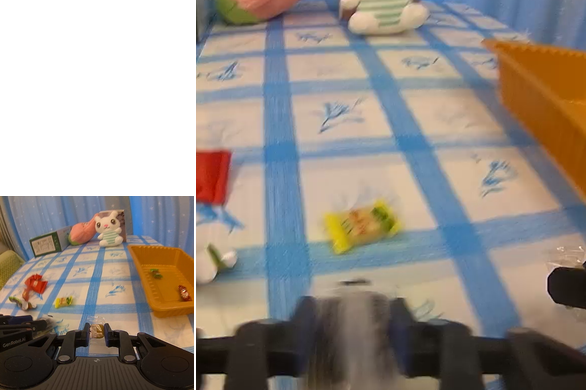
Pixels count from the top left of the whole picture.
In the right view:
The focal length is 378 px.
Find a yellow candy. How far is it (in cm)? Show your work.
Pixel: (360, 226)
Edges: (327, 236), (395, 213)
Size in the image = sqrt((395 - 327)^2 + (236 - 213)^2) = 72 px
True size ≈ 4.6 cm
Distance = focal length * true size / size in the image = 378 * 4.6 / 72 = 24.1 cm
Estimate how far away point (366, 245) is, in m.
0.24
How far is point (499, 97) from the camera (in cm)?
39.5
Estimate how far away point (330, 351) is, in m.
0.13
